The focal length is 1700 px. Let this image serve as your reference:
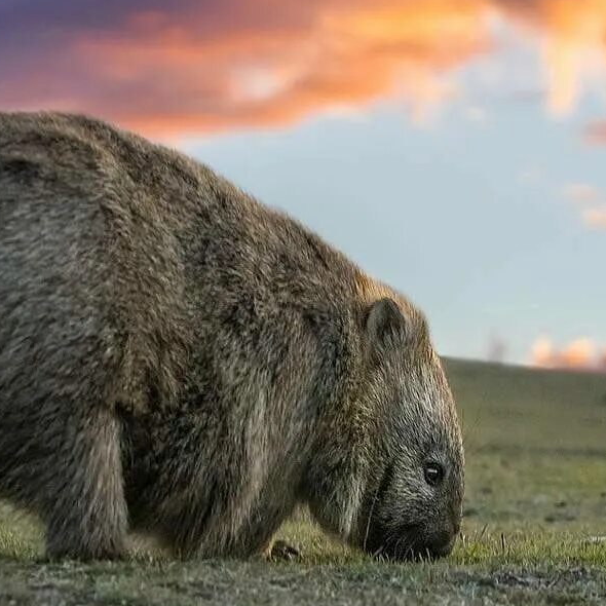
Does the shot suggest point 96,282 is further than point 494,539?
No

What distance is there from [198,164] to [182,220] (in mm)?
809

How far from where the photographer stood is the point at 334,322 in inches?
384

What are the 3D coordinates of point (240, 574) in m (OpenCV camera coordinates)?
(-0.30, 1.29, 8.09)

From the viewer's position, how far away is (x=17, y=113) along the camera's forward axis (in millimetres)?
9109

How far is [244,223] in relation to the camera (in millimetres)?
9470

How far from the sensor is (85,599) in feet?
23.4

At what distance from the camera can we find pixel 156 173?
911 centimetres

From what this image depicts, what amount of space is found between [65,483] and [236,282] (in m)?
1.62

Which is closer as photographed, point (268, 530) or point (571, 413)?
point (268, 530)

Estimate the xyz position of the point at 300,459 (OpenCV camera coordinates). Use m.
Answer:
(-0.01, 0.88, 9.56)

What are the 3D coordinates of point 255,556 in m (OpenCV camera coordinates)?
(-0.27, 1.41, 9.48)

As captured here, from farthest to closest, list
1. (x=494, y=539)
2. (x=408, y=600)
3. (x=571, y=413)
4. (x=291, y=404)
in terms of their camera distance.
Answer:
(x=571, y=413)
(x=494, y=539)
(x=291, y=404)
(x=408, y=600)

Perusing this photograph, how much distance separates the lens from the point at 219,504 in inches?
353

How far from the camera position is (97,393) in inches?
319

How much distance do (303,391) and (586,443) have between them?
19.3 meters

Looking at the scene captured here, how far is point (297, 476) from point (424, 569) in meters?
1.10

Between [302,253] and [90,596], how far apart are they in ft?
10.6

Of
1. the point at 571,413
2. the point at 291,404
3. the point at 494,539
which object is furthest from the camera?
the point at 571,413

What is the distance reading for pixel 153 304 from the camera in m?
8.49

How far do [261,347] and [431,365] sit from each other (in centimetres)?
149

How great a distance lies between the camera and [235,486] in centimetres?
898
